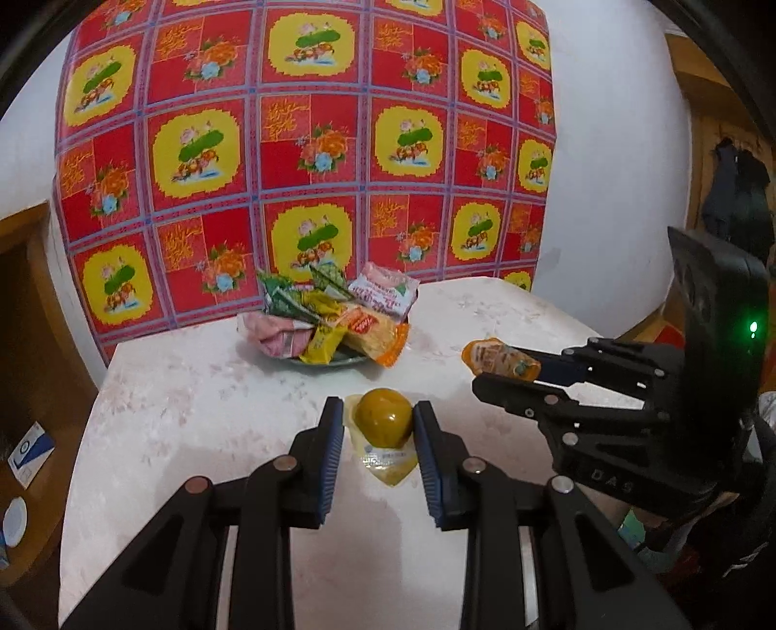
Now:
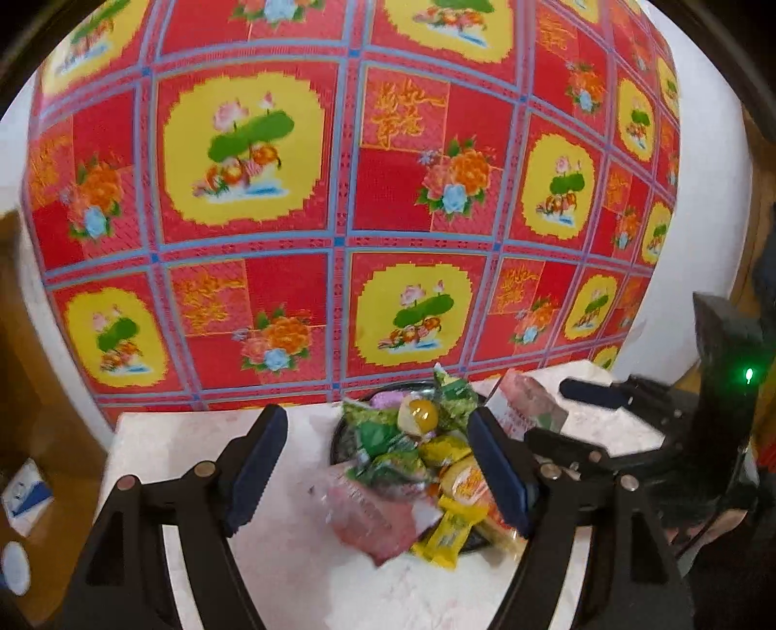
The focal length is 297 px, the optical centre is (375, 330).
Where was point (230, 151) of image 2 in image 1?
[190, 155]
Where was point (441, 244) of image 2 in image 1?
[320, 191]
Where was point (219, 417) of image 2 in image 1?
[187, 328]
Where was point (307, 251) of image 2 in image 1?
[237, 206]
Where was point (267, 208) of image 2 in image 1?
[213, 184]
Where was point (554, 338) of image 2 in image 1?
[443, 258]
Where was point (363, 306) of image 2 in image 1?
[275, 237]
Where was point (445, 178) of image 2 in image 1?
[315, 150]
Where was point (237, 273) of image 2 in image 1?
[197, 224]
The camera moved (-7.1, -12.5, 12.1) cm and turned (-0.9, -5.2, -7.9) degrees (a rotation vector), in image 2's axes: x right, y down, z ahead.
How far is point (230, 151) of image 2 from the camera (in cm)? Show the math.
Match in image 1: (190, 155)
Lens distortion: too large to triangulate
Depth by eye ≈ 15.6 cm
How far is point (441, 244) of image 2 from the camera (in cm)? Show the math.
Match in image 1: (320, 191)
Lens distortion: too large to triangulate
Depth by eye ≈ 24.1 cm
